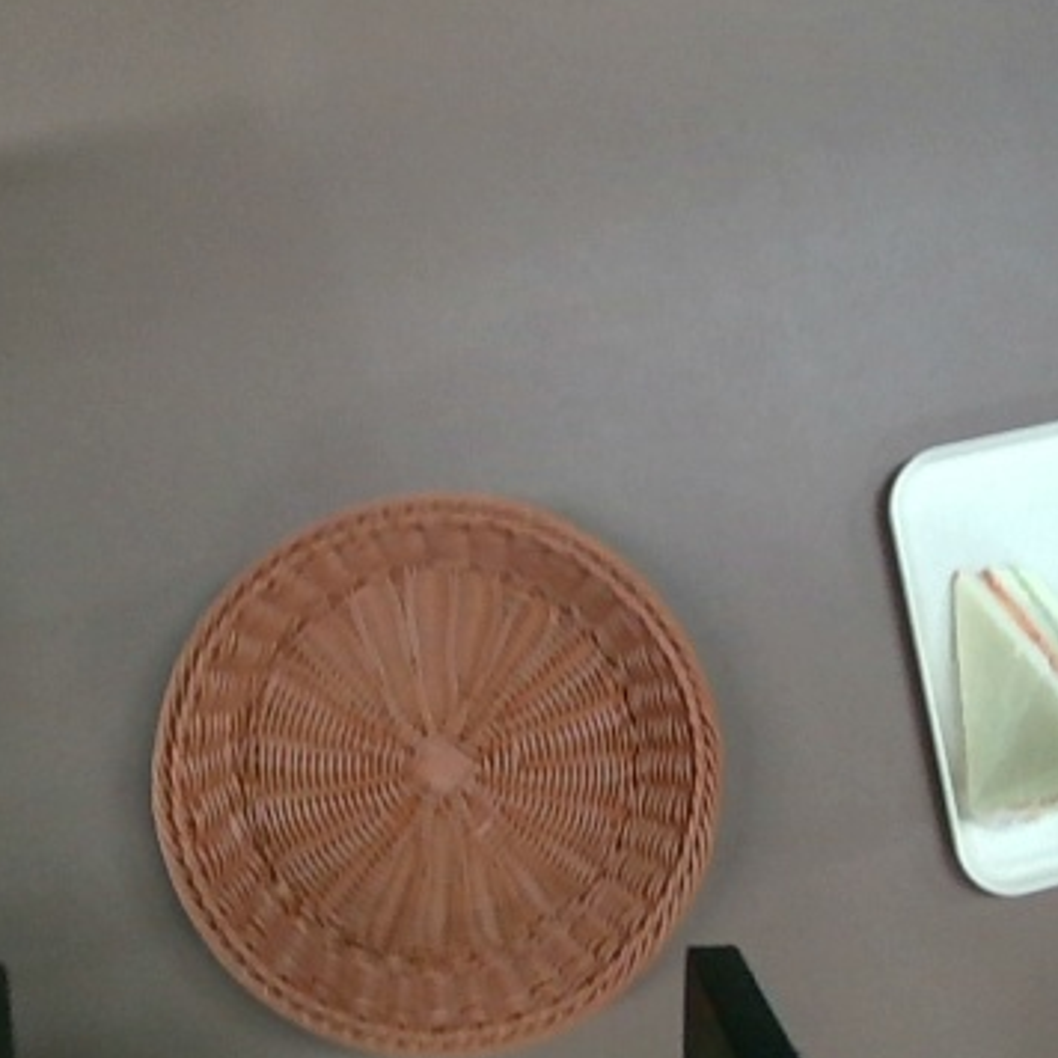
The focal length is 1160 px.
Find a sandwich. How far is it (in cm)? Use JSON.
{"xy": [1050, 735], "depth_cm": 67.1}
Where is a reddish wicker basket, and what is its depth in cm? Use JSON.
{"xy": [441, 753], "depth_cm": 63.6}
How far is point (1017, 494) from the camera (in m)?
0.675
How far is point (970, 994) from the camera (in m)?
0.680
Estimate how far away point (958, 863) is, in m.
0.678
